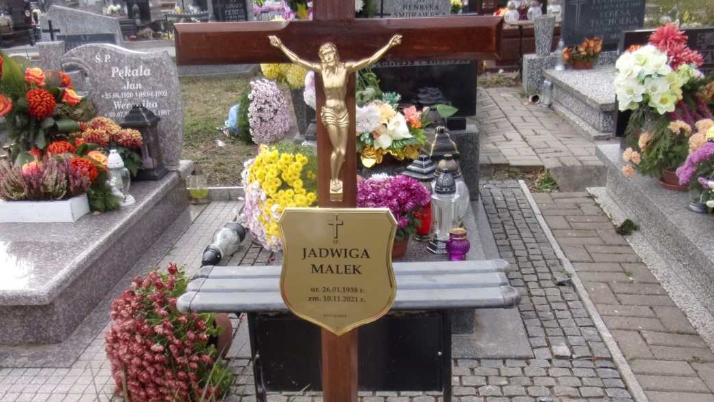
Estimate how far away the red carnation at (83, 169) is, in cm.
348.0
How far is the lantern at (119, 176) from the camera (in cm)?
334.6
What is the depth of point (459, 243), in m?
2.603
